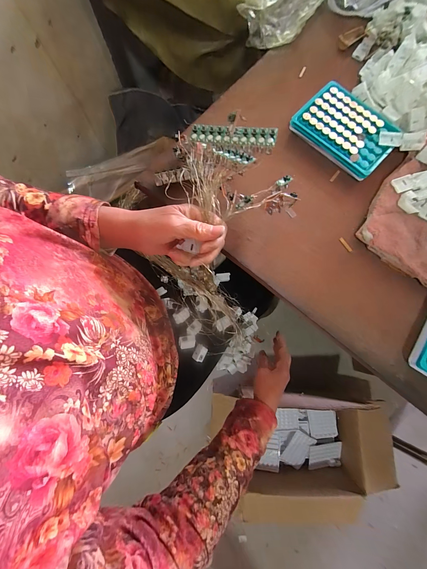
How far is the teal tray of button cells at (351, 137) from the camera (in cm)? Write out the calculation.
Edges: (307, 101), (384, 159)
Real size ≈ 13.6 cm
Size in pixels = √((384 − 307)² + (159 − 101)²) = 96 px
Focal length ≈ 240 px
Distance from the camera = focal length × real size / size in pixels = 240 × 13.6 / 96 = 34.0 cm
